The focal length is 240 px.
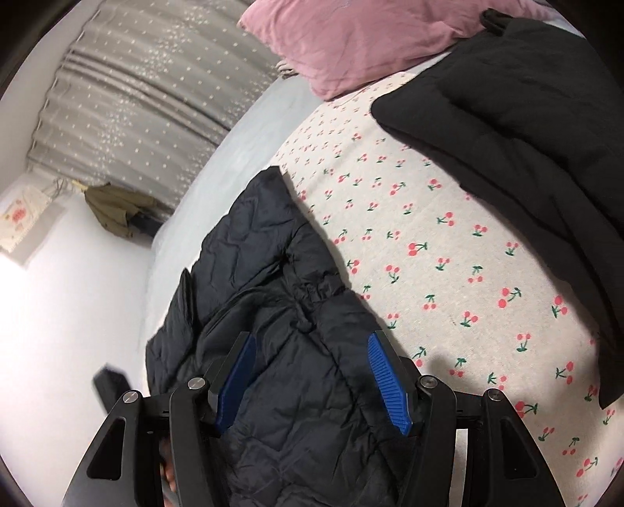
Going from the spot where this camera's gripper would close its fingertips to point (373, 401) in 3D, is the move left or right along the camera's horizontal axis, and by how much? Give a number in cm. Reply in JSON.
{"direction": "right", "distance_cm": 4.3}

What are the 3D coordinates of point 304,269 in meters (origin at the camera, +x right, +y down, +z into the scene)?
(-0.010, -0.004, 0.251)

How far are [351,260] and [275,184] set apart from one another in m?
0.185

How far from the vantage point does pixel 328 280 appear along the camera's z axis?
233 mm

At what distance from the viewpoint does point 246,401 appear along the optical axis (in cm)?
23.5

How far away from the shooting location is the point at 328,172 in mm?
326

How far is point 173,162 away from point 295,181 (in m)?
2.268

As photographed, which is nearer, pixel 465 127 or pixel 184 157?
pixel 465 127

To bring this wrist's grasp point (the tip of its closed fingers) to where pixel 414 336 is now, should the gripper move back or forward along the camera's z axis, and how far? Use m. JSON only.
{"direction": "forward", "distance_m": 0.047}

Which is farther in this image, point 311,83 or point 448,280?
point 311,83

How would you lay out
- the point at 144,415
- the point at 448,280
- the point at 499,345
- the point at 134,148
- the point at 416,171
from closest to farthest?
the point at 144,415
the point at 499,345
the point at 448,280
the point at 416,171
the point at 134,148

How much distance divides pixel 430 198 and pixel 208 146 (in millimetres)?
2395

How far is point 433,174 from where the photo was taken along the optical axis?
0.204m

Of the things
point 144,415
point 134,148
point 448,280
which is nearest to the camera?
point 144,415

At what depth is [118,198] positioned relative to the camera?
1.734 metres

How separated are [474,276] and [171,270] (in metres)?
0.997

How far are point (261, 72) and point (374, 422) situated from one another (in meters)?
2.487

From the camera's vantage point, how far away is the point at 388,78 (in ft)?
1.034

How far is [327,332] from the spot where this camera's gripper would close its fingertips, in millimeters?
79

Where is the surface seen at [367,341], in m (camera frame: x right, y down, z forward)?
(0.041, 0.052, 0.180)

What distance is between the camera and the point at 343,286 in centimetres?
22.9

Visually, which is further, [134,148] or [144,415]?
[134,148]

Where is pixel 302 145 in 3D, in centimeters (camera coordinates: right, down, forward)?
(-2.2, -25.2, 42.8)

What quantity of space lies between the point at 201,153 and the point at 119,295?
1536 mm

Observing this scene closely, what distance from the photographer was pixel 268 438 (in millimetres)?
193

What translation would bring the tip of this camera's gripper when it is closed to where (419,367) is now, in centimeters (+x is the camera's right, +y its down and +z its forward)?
(8.0, 3.5, 3.3)

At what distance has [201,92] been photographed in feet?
5.111
